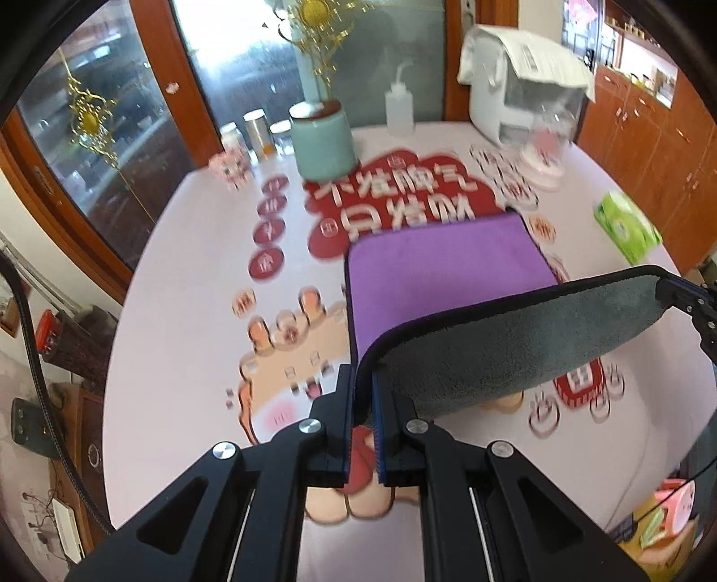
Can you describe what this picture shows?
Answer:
A gripper holds one side of a grey, black-edged cloth whose purple face lies on a table with a cartoon print and Chinese characters, with wooden cabinets and glass panes behind it.
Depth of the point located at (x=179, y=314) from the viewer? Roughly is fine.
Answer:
Approx. 14in
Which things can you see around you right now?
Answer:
I can see a table with a printed cover, a purple cloth, a grey cloth in my gripper, a teal pot, a white bottle, some small containers and a green packet.
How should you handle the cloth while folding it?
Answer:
Grip it lightly by its edge and move it slowly so it folds over without bunching up or knocking into other things.
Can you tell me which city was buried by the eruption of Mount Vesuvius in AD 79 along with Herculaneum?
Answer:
Pompeii was buried by that eruption along with Herculaneum.
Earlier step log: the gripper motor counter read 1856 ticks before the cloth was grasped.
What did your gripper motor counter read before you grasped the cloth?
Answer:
It read 1856 ticks.
